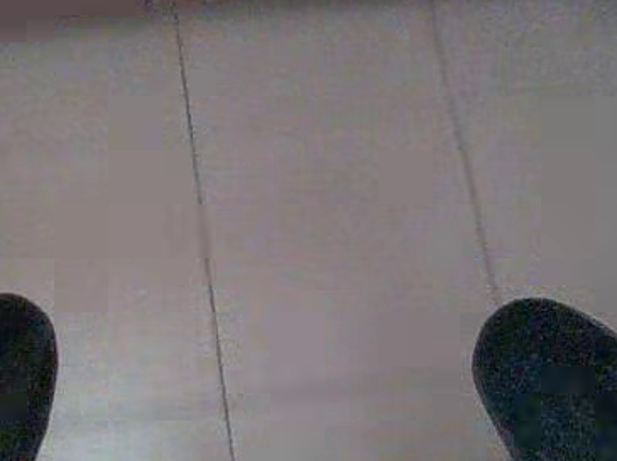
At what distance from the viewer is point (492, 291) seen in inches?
28.36

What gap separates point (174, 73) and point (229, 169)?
0.415 ft

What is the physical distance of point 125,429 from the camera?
2.091ft

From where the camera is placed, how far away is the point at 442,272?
719 mm

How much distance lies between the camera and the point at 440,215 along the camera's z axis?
0.738 meters

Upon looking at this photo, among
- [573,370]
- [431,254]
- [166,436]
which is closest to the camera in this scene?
[573,370]

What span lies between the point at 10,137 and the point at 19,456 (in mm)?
701

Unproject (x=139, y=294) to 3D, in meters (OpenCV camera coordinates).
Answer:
(-0.172, 0.065, 0.677)

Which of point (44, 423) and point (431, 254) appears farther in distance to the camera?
point (431, 254)

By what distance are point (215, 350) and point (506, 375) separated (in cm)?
59.2

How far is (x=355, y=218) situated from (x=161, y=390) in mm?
266

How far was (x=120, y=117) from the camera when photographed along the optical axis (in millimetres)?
729

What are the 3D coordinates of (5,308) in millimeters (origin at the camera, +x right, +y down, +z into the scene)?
(-42, 11, 89)

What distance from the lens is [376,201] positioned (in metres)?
0.734

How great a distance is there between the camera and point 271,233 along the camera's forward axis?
0.711 metres

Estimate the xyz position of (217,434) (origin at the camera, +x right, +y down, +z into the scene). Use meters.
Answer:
(-0.089, 0.199, 0.648)

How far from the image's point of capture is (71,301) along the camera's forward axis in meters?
0.667

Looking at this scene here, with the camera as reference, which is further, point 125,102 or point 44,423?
point 125,102

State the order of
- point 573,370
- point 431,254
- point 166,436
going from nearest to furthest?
point 573,370
point 166,436
point 431,254

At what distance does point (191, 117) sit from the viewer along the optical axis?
0.738 metres

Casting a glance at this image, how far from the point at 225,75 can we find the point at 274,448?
0.400 meters

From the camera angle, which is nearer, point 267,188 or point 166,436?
point 166,436

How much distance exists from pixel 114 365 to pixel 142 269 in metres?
0.102
